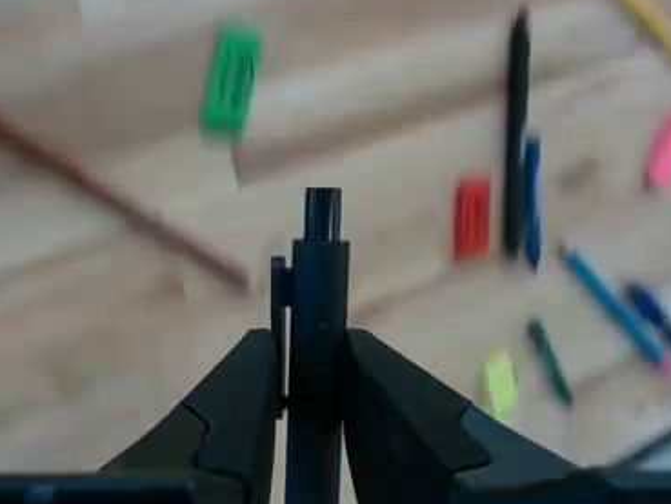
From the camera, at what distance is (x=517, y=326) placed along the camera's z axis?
15.97 inches

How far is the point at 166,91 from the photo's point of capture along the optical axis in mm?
257

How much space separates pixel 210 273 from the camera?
28.9cm

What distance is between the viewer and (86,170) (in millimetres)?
247

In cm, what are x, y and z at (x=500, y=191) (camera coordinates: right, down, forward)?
(9.7, -3.6, 36.8)

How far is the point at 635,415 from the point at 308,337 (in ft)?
1.579

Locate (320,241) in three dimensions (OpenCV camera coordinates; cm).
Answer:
(-0.3, -0.2, 10.3)

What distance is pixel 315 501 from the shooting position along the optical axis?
0.334ft

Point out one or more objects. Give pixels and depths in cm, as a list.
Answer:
- black pen (315, 290): 10.1 cm

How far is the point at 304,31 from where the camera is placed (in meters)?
0.281

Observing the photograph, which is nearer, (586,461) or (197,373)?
(197,373)

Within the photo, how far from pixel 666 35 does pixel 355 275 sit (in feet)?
0.840

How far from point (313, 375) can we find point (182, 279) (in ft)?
0.640

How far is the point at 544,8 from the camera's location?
34.8 centimetres

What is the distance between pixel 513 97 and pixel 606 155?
94mm

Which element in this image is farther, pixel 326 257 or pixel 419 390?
pixel 326 257

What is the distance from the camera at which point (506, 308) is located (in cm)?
39.6
